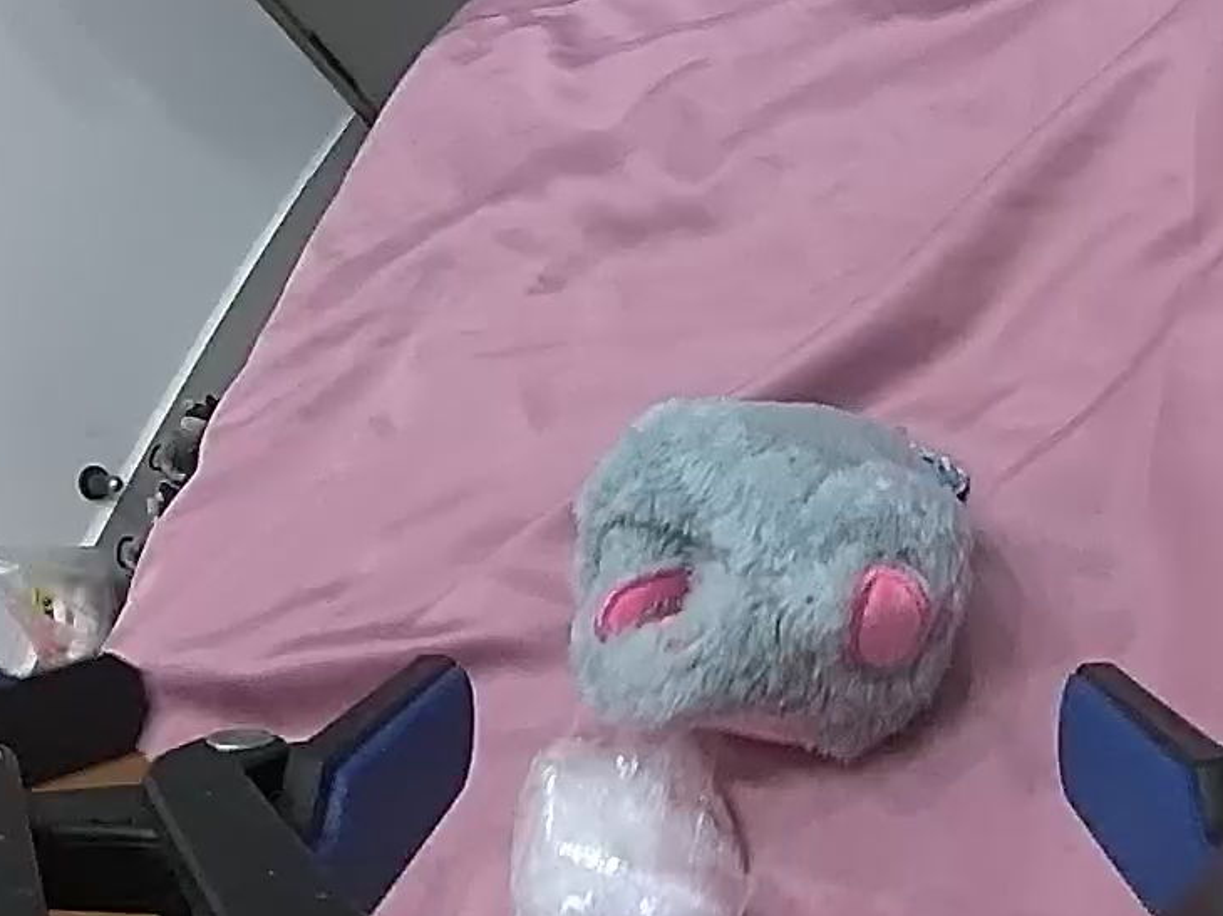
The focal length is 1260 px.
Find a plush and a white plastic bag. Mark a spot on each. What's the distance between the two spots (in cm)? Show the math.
Plush: at (771, 571), depth ≈ 24.6 cm
White plastic bag: at (630, 866), depth ≈ 26.5 cm
Difference across the image ≈ 7.7 cm
Depth difference = 26.5 - 24.6 = 1.9 cm
Distance = √(difference across the image² + depth difference²) = √(7.7² + 1.9²) = 7.9 cm
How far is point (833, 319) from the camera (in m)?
0.36
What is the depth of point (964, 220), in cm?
35.6
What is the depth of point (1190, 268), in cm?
31.7
